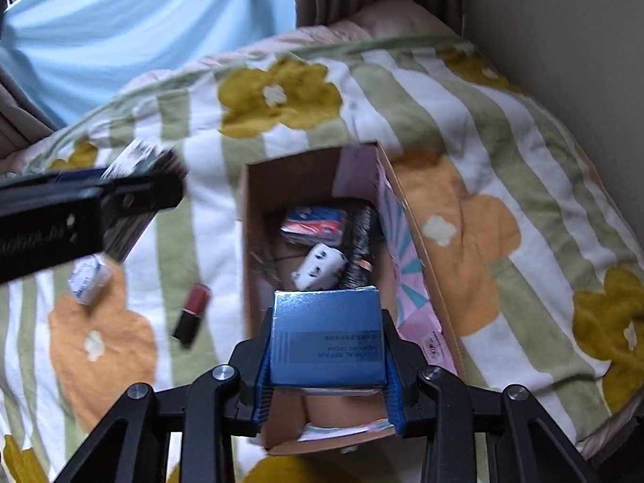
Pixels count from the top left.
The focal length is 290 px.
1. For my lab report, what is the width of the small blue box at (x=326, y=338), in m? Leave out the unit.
0.036
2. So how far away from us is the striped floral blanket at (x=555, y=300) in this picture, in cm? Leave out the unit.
28.9
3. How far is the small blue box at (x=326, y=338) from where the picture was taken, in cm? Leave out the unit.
9.0
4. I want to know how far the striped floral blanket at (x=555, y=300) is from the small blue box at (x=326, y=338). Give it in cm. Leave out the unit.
36.5
